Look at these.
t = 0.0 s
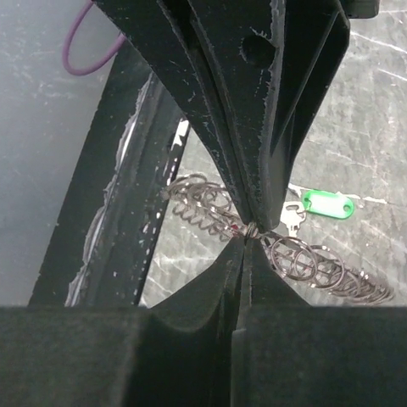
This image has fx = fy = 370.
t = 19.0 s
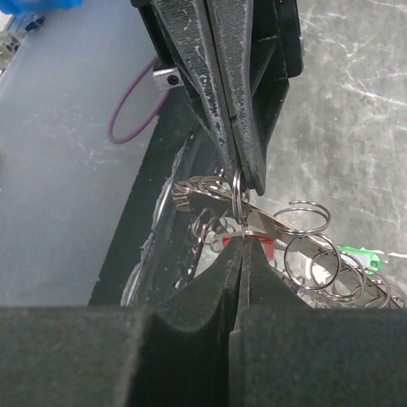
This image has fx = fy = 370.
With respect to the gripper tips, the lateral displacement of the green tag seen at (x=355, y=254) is ten centimetres right.
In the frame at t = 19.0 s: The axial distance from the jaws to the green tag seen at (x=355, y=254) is eleven centimetres.
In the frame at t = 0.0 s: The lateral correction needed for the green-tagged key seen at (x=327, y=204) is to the right.
